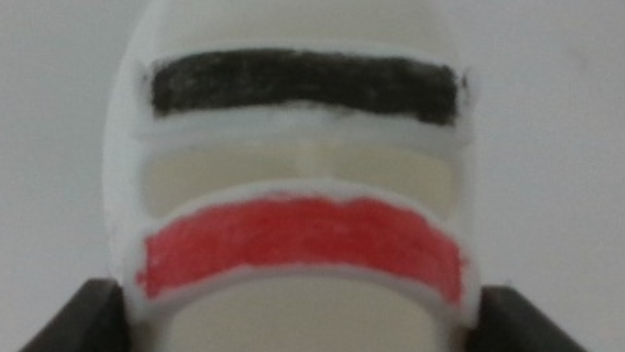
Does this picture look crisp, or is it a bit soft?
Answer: It looks soft and slightly blurry, without crisp fine detail.
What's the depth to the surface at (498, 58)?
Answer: ~0.282m.
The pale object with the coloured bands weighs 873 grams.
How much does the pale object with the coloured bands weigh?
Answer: It weighs 873 grams.
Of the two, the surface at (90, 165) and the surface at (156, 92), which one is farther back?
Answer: The surface at (90, 165).
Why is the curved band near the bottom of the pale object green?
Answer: The curved band is actually red, not green.
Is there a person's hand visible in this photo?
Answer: No, there is no person's hand visible.
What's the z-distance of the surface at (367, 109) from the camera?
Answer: ~0.105m.
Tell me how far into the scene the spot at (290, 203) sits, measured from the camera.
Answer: ~0.098m.
